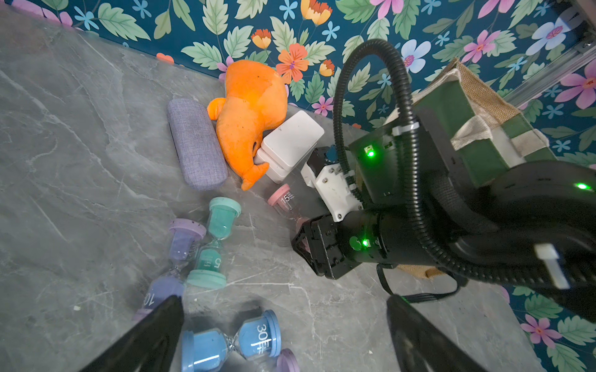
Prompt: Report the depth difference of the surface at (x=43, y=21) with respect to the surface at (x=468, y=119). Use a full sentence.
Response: Seen from the camera, the surface at (x=43, y=21) lies further off than the surface at (x=468, y=119) by about 3.2 inches.

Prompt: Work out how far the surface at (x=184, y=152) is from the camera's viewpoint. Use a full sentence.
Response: The camera is separated from the surface at (x=184, y=152) by 11.4 inches.

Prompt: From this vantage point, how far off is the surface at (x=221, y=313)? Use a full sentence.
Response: The photo places the surface at (x=221, y=313) at a depth of 9.8 inches.

